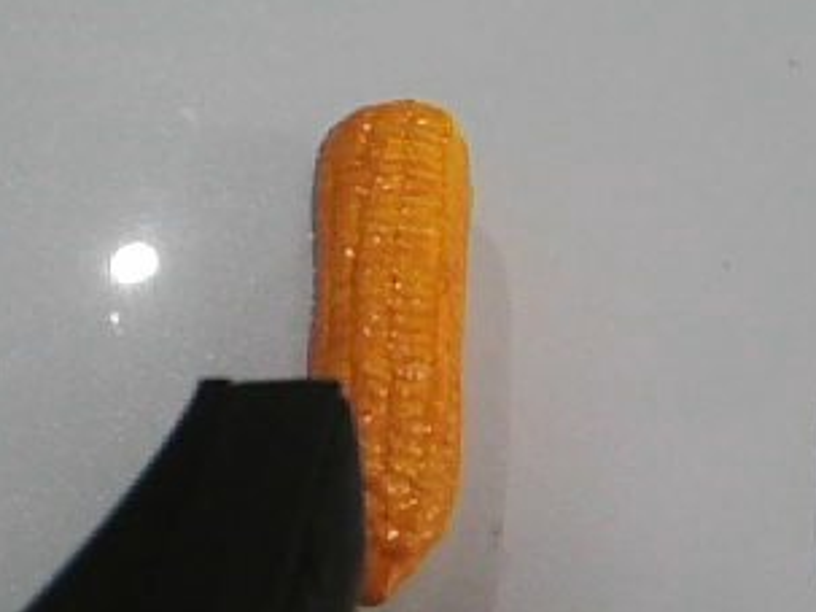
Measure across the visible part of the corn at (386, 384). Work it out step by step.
Actual size ≈ 13.0 cm
Edge pixels: (379, 602), (396, 104)
Size in pixels = √((396 − 379)² + (602 − 104)²) = 498 px
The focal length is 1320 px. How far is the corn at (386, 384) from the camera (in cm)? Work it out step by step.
Depth = focal length × actual size / size in pixels = 1320 × 13.0 / 498 = 34.5 cm
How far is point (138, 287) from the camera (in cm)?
37.8
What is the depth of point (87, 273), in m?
0.379
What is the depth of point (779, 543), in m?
0.345
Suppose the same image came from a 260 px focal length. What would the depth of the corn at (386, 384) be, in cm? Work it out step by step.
Depth = focal length × actual size / size in pixels = 260 × 13.0 / 498 = 6.8 cm
